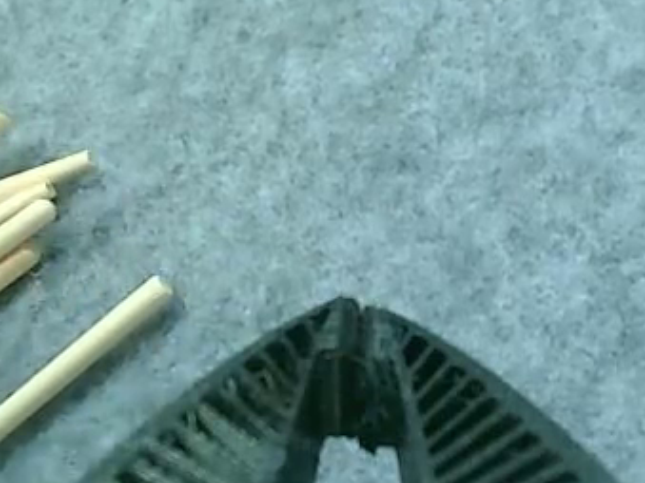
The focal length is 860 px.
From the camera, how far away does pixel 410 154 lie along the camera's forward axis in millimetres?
174

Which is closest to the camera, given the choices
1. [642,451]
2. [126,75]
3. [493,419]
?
[493,419]

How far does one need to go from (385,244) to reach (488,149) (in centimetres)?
2.8

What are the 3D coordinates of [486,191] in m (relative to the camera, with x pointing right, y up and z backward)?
(0.032, 0.010, -0.166)

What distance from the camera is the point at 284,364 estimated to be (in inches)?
4.45

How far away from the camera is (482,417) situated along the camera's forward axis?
0.102m

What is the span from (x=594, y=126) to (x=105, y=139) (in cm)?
10.9

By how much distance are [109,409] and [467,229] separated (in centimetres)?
8.0

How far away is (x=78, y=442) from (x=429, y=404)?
9.9 centimetres

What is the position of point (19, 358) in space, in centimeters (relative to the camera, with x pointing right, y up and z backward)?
(-6.3, -2.4, -19.2)

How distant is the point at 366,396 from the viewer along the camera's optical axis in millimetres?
114

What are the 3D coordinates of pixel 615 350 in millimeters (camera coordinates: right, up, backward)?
(52, -20, -151)

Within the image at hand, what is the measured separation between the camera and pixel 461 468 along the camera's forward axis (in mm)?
94

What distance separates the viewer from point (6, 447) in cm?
18.8

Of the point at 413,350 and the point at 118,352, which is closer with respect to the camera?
the point at 413,350

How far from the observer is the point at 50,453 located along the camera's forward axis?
0.602ft

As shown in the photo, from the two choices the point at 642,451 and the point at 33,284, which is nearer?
the point at 642,451

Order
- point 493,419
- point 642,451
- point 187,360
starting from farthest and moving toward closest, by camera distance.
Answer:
point 187,360, point 642,451, point 493,419

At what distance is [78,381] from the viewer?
18.6 centimetres

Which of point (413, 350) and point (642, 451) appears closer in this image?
point (413, 350)

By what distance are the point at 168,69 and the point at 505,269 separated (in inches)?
3.61

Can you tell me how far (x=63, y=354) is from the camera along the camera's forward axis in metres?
0.182

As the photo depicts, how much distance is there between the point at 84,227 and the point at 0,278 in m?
0.020
